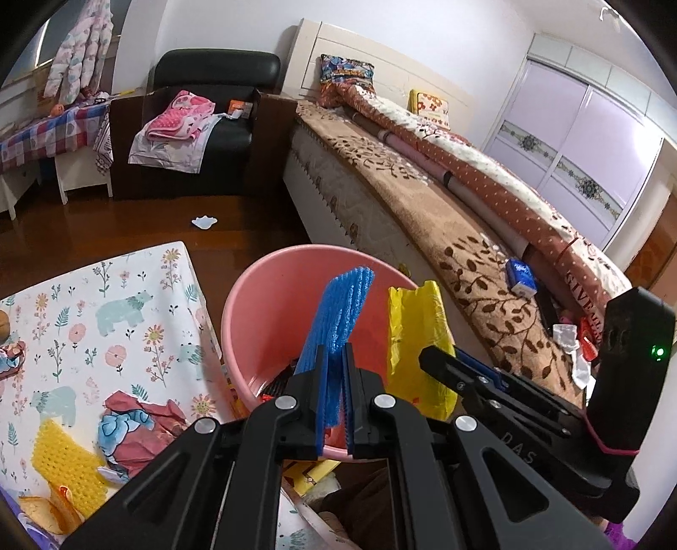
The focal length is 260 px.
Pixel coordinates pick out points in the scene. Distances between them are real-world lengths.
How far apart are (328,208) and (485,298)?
0.61 m

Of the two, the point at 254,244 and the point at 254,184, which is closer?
the point at 254,244

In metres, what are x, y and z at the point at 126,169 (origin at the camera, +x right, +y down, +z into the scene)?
(-1.005, -0.565, 0.845)

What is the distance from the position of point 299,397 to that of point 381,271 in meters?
0.24

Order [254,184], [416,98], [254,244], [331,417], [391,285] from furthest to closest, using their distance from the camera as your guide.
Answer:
[416,98]
[254,184]
[254,244]
[391,285]
[331,417]

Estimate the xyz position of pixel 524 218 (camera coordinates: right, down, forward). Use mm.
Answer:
(430, -156, 469)

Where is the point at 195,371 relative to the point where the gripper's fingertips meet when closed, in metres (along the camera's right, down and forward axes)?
(-0.111, 0.032, 0.047)

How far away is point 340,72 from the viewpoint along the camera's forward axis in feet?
4.09

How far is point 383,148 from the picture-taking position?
33.04 inches

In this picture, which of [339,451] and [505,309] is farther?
[505,309]

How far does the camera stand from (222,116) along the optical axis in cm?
104.2

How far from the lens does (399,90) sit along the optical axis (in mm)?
1549

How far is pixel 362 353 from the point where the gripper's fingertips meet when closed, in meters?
0.25

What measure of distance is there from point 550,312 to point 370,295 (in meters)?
0.40

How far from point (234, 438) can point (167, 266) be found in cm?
23.4

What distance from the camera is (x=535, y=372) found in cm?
29.9

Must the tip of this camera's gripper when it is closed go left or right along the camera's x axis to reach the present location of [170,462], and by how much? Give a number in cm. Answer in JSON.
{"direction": "left", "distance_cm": 4.2}

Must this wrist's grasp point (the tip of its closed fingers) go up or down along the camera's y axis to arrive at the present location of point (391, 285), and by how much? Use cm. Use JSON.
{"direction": "up", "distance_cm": 3.7}

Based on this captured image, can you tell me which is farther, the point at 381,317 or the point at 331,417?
the point at 381,317

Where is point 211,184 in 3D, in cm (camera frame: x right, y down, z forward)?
(-61.4, -50.5, 111.1)

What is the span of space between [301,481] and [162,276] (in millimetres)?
329

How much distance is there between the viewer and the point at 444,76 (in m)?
1.54

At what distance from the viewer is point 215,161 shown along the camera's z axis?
40.30 inches

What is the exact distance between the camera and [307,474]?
31.0 centimetres

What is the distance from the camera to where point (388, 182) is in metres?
0.61

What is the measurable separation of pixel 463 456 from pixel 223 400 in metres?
0.18

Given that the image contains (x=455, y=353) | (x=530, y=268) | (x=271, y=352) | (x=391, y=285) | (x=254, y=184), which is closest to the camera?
(x=455, y=353)
